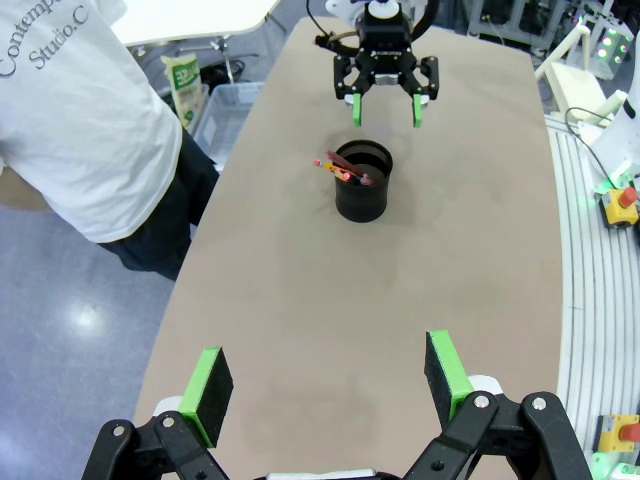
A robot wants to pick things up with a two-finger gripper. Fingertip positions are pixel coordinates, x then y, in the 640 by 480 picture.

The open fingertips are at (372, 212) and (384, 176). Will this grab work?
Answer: Yes

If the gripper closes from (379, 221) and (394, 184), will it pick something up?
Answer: No

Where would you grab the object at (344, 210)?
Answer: [[318, 186], [378, 171]]

